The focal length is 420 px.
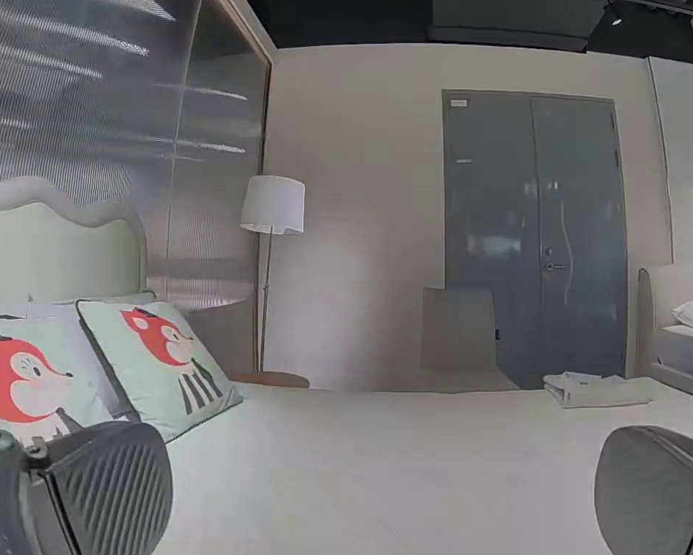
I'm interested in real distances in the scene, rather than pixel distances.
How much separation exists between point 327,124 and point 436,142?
847 mm

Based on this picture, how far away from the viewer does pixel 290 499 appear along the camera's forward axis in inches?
27.35

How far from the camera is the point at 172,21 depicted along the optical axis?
1.696 m

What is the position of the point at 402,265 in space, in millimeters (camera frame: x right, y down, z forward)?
(401, -87, 2970)

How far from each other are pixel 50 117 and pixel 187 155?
3.209 ft

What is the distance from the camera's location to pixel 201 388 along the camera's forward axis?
3.559 feet

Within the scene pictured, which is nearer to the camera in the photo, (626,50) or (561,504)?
(561,504)

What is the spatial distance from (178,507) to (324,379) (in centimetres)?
242.8

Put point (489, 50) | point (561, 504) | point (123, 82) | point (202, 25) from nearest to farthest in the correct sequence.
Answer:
1. point (561, 504)
2. point (123, 82)
3. point (202, 25)
4. point (489, 50)

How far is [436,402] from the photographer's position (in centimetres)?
126.3

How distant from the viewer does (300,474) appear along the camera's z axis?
79.5 cm

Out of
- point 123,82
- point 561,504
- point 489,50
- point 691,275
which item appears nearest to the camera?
point 561,504

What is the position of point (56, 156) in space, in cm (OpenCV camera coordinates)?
(-95.8, -36.3, 111.6)

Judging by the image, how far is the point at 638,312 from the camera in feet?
8.773

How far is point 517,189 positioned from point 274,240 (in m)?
1.866

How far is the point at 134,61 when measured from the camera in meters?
1.467

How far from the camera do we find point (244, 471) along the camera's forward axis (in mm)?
801

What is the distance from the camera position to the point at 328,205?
10.008 ft

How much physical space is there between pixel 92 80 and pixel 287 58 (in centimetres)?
223.5

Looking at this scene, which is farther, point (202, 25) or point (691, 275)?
point (691, 275)

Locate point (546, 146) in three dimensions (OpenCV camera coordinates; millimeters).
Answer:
(1516, -982, 2803)

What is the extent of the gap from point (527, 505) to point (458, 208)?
2525 millimetres

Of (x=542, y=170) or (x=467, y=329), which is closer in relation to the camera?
(x=467, y=329)
